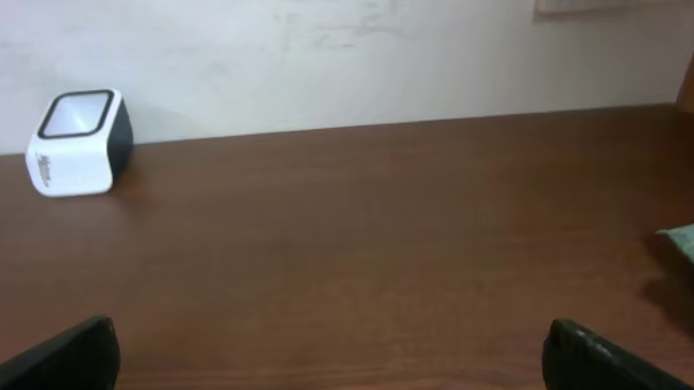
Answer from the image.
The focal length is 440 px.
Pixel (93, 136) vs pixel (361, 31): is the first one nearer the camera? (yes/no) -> Yes.
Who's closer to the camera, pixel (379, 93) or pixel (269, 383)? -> Pixel (269, 383) is closer.
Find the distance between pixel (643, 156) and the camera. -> That's 519 millimeters.
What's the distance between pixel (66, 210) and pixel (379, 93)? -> They're about 413 millimeters apart.
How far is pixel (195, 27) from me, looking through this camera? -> The depth is 538 millimeters.
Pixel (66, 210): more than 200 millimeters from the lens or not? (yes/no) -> Yes.
